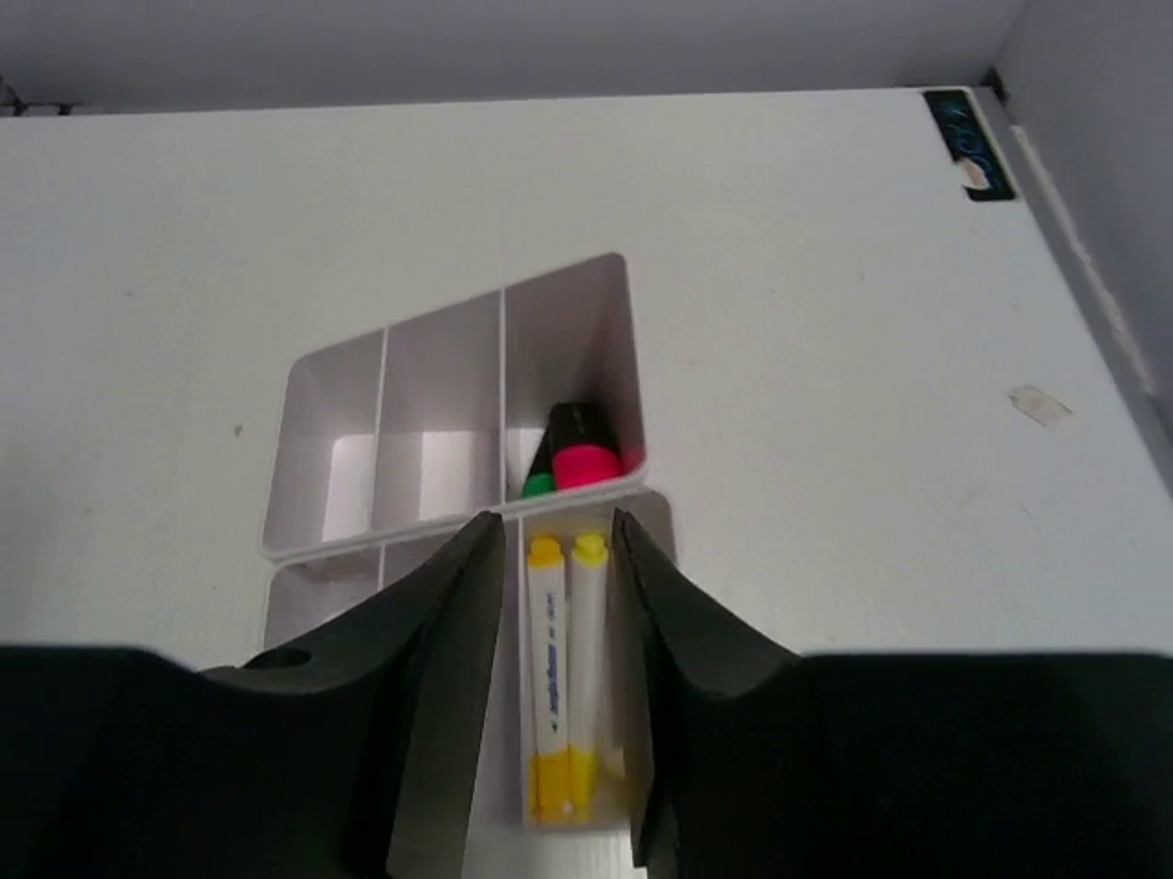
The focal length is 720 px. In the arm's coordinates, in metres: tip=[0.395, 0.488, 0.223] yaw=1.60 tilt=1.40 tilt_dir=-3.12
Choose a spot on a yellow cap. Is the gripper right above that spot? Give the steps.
Yellow cap: at (589, 544)
Going straight down, the gripper lands at: (550, 643)
Offset right in the image ≈ 0.012 m
Offset up in the image ≈ 0.036 m
Image right, in the arm's axes = (cos(yaw), sin(yaw)) = (cos(1.60), sin(1.60)) = (-0.029, 1.000)
Image up, in the arm's axes = (-sin(yaw), cos(yaw)) = (-1.000, -0.029)
Move = offset right × image right + offset up × image up = 0.012 × (-0.029, 1.000) + 0.036 × (-1.000, -0.029) = (-0.036, 0.011) m
Goal = tip + move = (0.395, 0.488) + (-0.036, 0.011) = (0.359, 0.499) m
Distance to move = √((-0.036)² + 0.011²) = 0.038 m
Lined up (within 0.02 m)? 0.038 ≥ 0.02, so no
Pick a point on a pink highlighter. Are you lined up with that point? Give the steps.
Pink highlighter: at (583, 449)
Going straight down, the gripper lands at: (550, 643)
Offset right in the image ≈ 0.011 m
Offset up in the image ≈ 0.082 m
Image right, in the arm's axes = (cos(yaw), sin(yaw)) = (cos(1.60), sin(1.60)) = (-0.029, 1.000)
Image up, in the arm's axes = (-sin(yaw), cos(yaw)) = (-1.000, -0.029)
Move = offset right × image right + offset up × image up = 0.011 × (-0.029, 1.000) + 0.082 × (-1.000, -0.029) = (-0.082, 0.009) m
Goal = tip + move = (0.395, 0.488) + (-0.082, 0.009) = (0.313, 0.497) m
Distance to move = √((-0.082)² + 0.009²) = 0.082 m
Lined up (within 0.02 m)? 0.082 ≥ 0.02, so no
